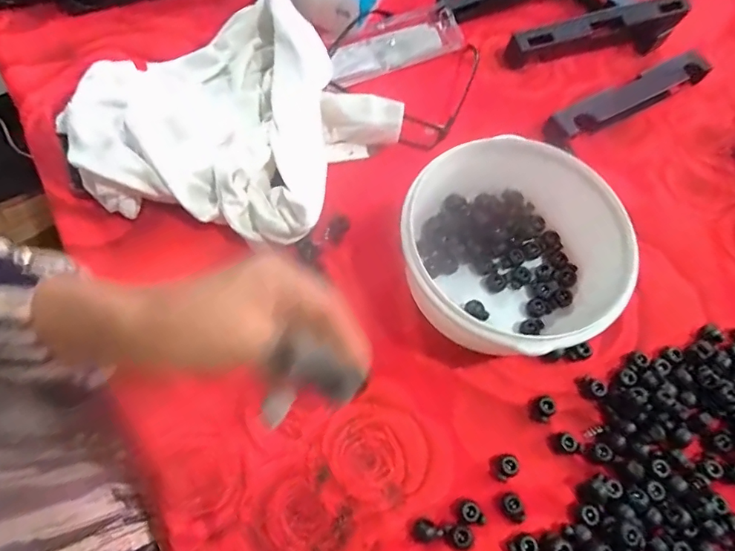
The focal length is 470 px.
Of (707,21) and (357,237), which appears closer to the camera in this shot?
(357,237)

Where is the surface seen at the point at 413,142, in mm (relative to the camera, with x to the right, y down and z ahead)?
(42, -122, 431)

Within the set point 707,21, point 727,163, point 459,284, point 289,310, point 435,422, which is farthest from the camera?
point 707,21

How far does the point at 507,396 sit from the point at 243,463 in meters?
0.200

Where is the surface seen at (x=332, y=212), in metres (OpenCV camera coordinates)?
(-0.030, -0.054, 0.404)

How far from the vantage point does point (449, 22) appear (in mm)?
491

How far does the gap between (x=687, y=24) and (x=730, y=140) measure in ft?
0.526

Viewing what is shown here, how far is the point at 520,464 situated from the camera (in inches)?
13.51

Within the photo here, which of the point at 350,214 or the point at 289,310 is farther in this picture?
the point at 350,214

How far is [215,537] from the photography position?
1.017ft

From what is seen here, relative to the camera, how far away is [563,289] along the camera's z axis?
38.5 centimetres

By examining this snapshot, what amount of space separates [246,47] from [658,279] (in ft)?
1.396

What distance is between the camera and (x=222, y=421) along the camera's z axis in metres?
0.335

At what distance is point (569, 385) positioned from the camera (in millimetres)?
364

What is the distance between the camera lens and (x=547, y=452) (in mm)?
346

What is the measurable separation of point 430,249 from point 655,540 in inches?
10.06

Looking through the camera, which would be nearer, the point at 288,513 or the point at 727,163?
the point at 288,513

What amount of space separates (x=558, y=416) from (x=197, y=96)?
1.322 ft

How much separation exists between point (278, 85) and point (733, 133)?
17.51 inches

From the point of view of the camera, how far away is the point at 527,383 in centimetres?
36.4

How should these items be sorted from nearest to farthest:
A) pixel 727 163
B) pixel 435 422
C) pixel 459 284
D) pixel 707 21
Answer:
pixel 435 422, pixel 459 284, pixel 727 163, pixel 707 21

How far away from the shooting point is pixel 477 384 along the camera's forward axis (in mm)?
362

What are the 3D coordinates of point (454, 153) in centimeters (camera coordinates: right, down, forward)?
(6.6, -9.3, 35.9)
